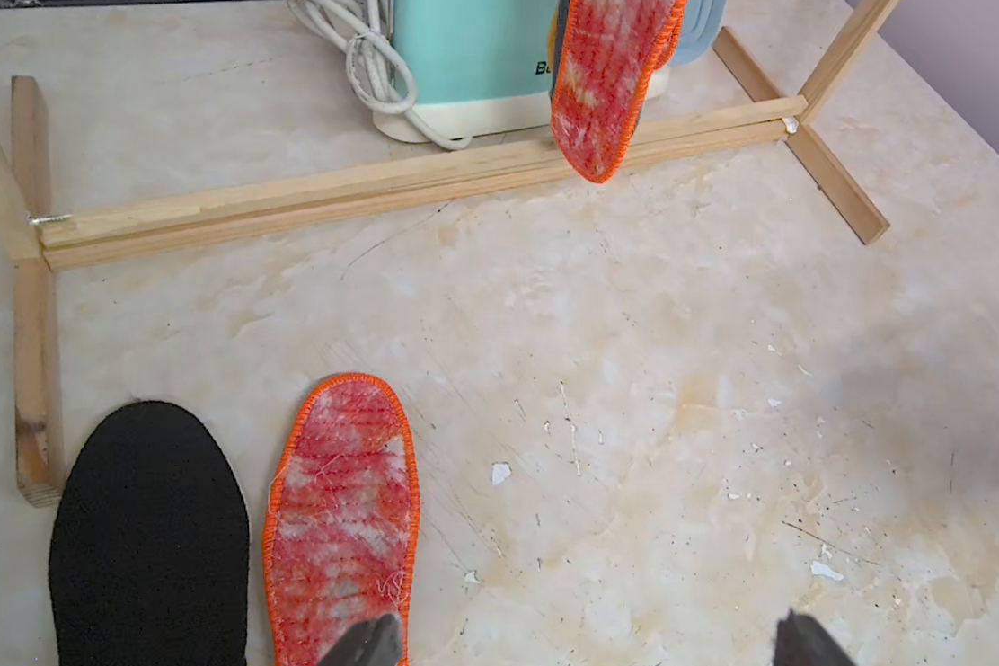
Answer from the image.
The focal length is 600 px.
Consider two statements: the black insole near column 145, row 588 is to the right of the red insole near column 342, row 525, and the black insole near column 145, row 588 is to the left of the red insole near column 342, row 525. Which statement holds, the first claim or the second claim?
A) the second claim B) the first claim
-> A
Looking from the camera, where would a wedge on the black insole near column 145, row 588 stop it from drifting sideways into the red insole near column 342, row 525, left or right?
A) right B) left
-> A
